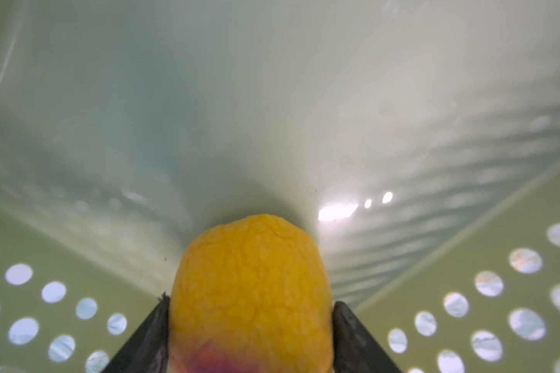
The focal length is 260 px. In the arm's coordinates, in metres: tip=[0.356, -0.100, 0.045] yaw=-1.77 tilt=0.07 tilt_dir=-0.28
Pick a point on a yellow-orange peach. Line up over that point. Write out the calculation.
Yellow-orange peach: at (251, 311)
Spot straight below the gripper: (246, 315)
Offset right in the picture ≈ 0.001 m
Offset up in the picture ≈ 0.016 m
Picture right, in the arm's axes = (cos(yaw), sin(yaw)) = (cos(-1.77), sin(-1.77)) = (-0.198, -0.980)
Picture up, in the arm's axes = (-sin(yaw), cos(yaw)) = (0.980, -0.198)
Move = offset right × picture right + offset up × picture up = 0.001 × (-0.198, -0.980) + 0.016 × (0.980, -0.198) = (0.015, -0.004) m
Goal = tip + move = (0.356, -0.100) + (0.015, -0.004) = (0.371, -0.104) m
Length of the move = √(0.015² + (-0.004)²) = 0.016 m
Lined up before moving (within 0.02 m)? 0.016 < 0.02, so yes
